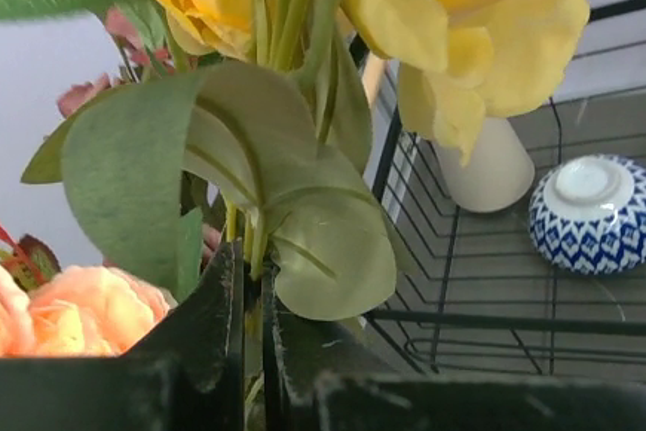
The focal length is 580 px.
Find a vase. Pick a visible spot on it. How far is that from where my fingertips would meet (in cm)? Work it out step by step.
Where the fingertips would meet: at (256, 255), depth: about 14.9 cm
Vase: at (498, 179), depth: about 56.2 cm
Ahead = object depth - fingertip depth = 56.2 - 14.9 = 41.3 cm
Right of the fingertips: about 23.8 cm
Down from the fingertips: about -2.1 cm
Distance = sqrt(ahead^2 + right^2 + down^2) = sqrt(41.3^2 + 23.8^2 + (-2.1)^2) = 47.7 cm
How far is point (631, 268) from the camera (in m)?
0.476
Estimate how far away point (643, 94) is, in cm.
58.2
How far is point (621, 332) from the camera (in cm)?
33.6
